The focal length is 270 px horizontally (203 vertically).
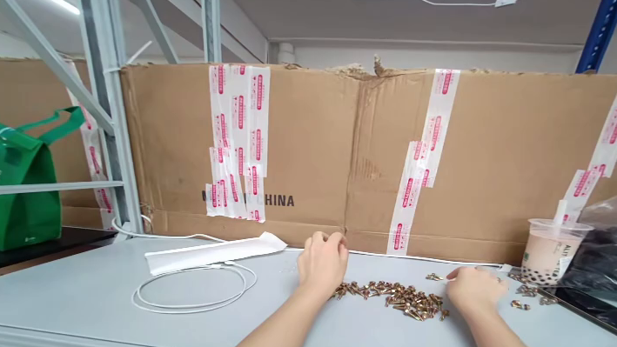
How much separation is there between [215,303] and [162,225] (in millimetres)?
442

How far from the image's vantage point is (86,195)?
751mm

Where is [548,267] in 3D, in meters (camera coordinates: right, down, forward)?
(0.438, 0.220, 0.413)

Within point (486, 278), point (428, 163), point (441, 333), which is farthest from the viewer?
point (428, 163)

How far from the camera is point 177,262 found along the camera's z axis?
49.6cm

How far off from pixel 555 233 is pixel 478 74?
16.05 inches

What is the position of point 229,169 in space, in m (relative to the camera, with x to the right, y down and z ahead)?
(-0.174, -0.006, 0.651)

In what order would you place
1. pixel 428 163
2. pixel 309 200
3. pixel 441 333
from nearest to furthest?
pixel 441 333 → pixel 428 163 → pixel 309 200

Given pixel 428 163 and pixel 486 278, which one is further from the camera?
pixel 428 163

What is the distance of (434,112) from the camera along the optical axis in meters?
0.545

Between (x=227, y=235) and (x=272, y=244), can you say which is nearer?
(x=272, y=244)

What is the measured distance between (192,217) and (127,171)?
0.625ft

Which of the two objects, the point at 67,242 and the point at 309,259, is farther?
the point at 67,242

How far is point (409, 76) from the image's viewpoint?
22.01 inches

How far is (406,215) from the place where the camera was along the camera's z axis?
563 mm

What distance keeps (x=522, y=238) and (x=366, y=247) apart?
0.334 m

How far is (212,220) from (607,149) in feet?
2.776

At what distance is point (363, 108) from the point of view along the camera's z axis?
58.3cm

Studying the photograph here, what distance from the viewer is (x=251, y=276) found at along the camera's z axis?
434mm

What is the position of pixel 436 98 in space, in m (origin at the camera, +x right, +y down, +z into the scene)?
(0.242, -0.179, 0.545)

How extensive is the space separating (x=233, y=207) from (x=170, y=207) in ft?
0.542

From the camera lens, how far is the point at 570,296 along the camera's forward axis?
1.349 feet

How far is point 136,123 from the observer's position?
27.34 inches
